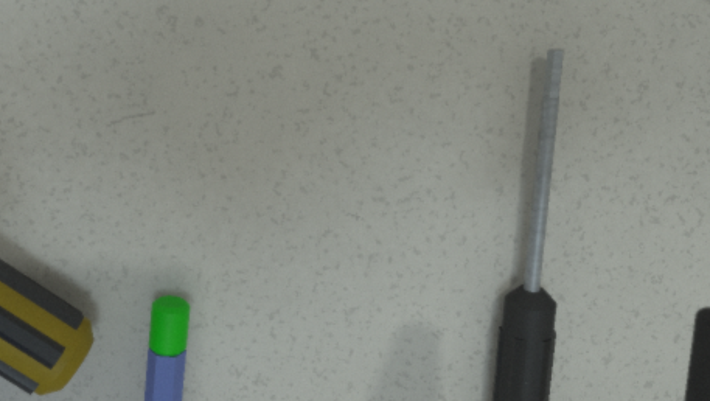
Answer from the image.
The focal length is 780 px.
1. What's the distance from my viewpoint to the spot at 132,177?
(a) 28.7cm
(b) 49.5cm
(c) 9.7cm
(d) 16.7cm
d
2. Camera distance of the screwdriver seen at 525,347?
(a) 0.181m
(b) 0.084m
a
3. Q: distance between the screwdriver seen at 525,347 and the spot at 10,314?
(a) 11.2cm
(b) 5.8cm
a
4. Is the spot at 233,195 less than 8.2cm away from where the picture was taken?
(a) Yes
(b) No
b
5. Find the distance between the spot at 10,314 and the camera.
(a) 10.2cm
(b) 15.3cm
b
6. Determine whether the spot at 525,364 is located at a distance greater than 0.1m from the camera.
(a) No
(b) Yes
b
